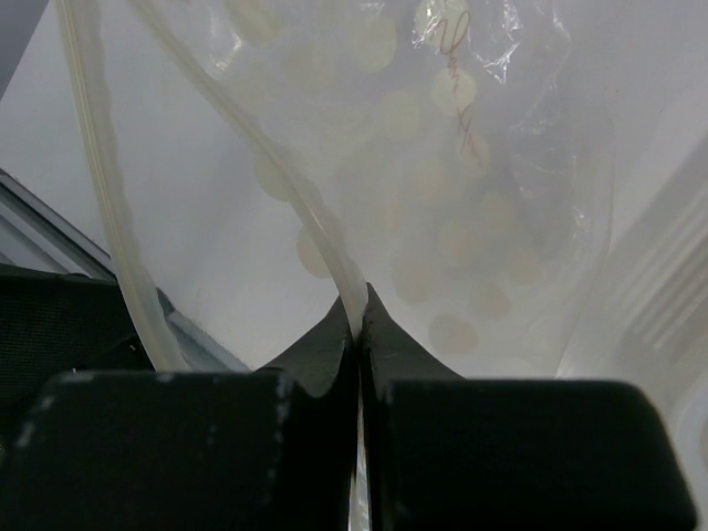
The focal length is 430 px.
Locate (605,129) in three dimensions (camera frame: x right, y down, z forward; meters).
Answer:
(0.171, -0.096, 0.298)

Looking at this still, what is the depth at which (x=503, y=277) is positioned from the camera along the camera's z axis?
32.0cm

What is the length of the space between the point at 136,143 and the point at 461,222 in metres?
0.286

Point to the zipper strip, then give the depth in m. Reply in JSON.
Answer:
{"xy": [333, 247], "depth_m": 0.332}

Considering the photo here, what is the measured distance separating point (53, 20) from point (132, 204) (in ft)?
0.619

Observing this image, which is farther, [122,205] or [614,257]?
[122,205]

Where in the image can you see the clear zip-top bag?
(475, 200)

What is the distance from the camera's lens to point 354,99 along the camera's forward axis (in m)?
0.333

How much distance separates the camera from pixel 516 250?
31.7 centimetres

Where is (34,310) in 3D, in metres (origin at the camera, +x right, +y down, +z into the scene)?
(-0.110, 0.014, 0.145)

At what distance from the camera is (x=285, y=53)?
34.0 centimetres

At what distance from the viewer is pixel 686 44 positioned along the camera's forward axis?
0.940ft

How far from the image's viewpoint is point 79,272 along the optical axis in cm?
38.3

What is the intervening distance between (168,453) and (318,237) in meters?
0.302

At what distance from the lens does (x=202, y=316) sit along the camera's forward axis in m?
0.364

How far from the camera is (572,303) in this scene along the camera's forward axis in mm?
308

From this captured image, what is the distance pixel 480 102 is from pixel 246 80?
7.24 inches

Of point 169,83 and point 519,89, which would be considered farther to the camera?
point 169,83
